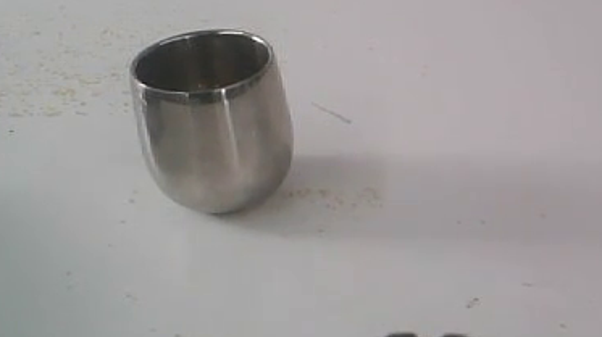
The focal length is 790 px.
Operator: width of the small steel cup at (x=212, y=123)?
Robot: Somewhere near 7.1 cm.
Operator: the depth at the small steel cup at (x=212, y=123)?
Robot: 36.2 cm.
